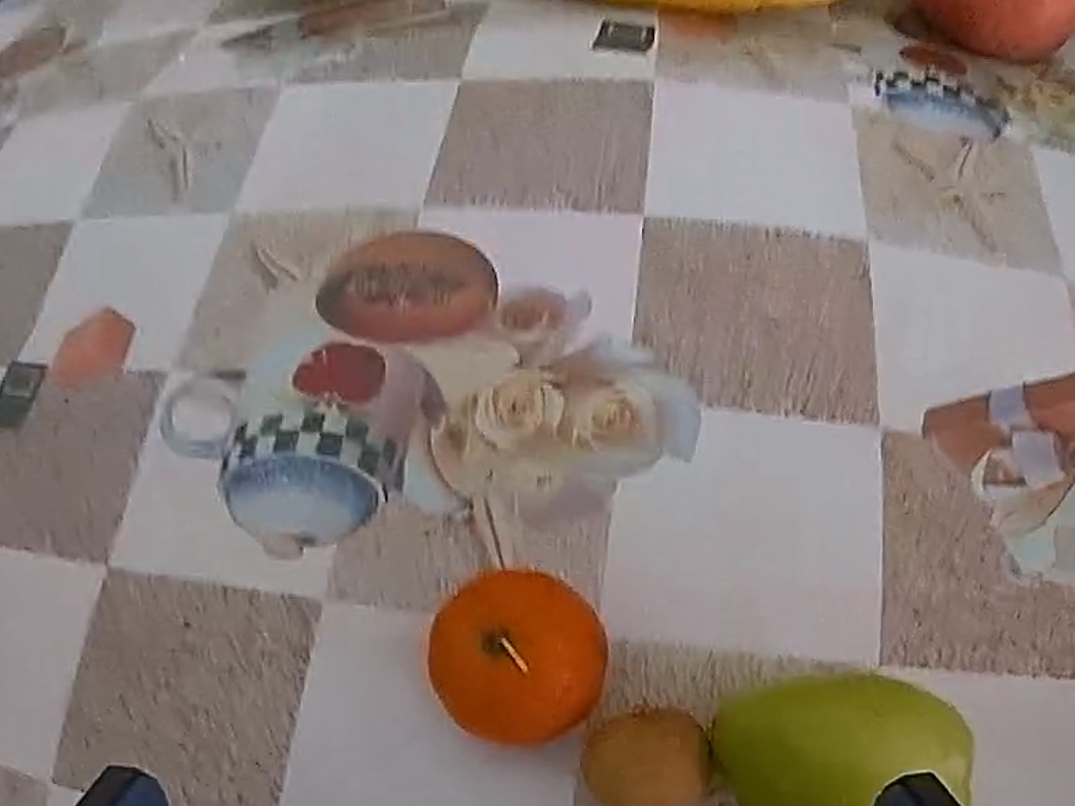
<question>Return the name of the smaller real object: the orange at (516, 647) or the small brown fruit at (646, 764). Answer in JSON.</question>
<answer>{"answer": "small brown fruit"}</answer>
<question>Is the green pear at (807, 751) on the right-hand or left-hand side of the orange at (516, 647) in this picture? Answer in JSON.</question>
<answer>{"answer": "right"}</answer>
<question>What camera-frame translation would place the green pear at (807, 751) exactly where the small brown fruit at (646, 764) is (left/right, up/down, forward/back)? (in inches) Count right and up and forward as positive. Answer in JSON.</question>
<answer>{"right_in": -1.1, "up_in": -0.2, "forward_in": 0.5}</answer>
